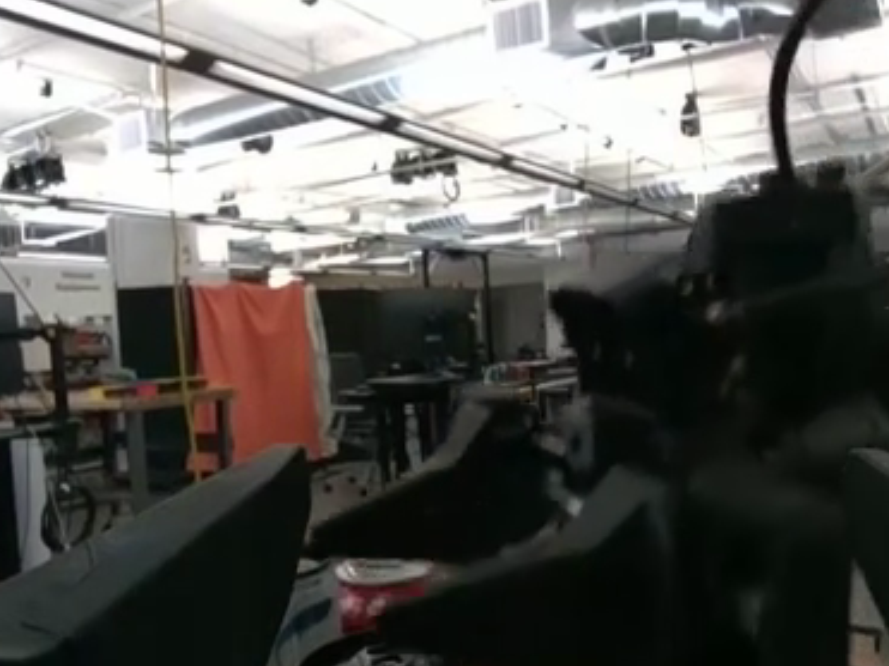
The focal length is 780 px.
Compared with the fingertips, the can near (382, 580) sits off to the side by 8 cm left.
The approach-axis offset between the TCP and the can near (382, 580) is 24 cm.
